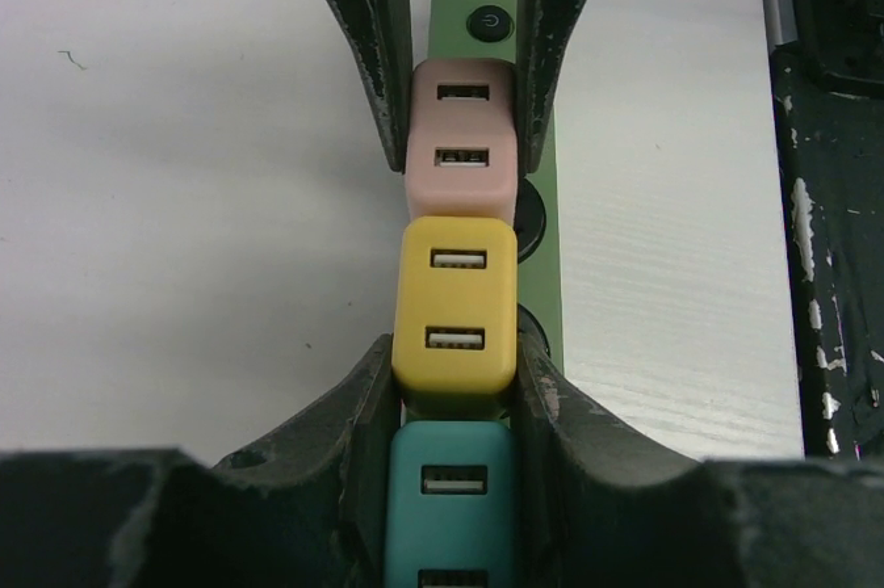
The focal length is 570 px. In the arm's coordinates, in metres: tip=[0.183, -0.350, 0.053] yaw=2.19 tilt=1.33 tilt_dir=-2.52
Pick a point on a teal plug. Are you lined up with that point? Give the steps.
Teal plug: at (453, 470)
Where the gripper would land if lowered straight down: (457, 345)
Gap right in the image ~ -0.001 m
Gap up in the image ~ -0.035 m
Image right, in the arm's axes = (cos(yaw), sin(yaw)) = (cos(2.19), sin(2.19)) = (-0.580, 0.814)
Image up, in the arm's axes = (-sin(yaw), cos(yaw)) = (-0.814, -0.580)
Move = gap right * image right + gap up * image up = -0.001 * (-0.580, 0.814) + (-0.035) * (-0.814, -0.580) = (0.029, 0.019) m
Goal = tip + move = (0.183, -0.350) + (0.029, 0.019) = (0.212, -0.331) m
Distance to move = sqrt(0.029**2 + 0.019**2) = 0.035 m
Lined up (within 0.02 m)? 0.035 >= 0.02, so no
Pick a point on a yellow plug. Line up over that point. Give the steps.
Yellow plug: at (453, 361)
Where the gripper would land if lowered straight down: (457, 345)
Gap right in the image ~ 0.000 m
Gap up in the image ~ -0.014 m
Image right, in the arm's axes = (cos(yaw), sin(yaw)) = (cos(2.19), sin(2.19)) = (-0.580, 0.814)
Image up, in the arm's axes = (-sin(yaw), cos(yaw)) = (-0.814, -0.580)
Move = gap right * image right + gap up * image up = 0.000 * (-0.580, 0.814) + (-0.014) * (-0.814, -0.580) = (0.011, 0.008) m
Goal = tip + move = (0.183, -0.350) + (0.011, 0.008) = (0.194, -0.342) m
Distance to move = sqrt(0.011**2 + 0.008**2) = 0.014 m
Lined up before the move (within 0.02 m)? 0.014 < 0.02, so yes
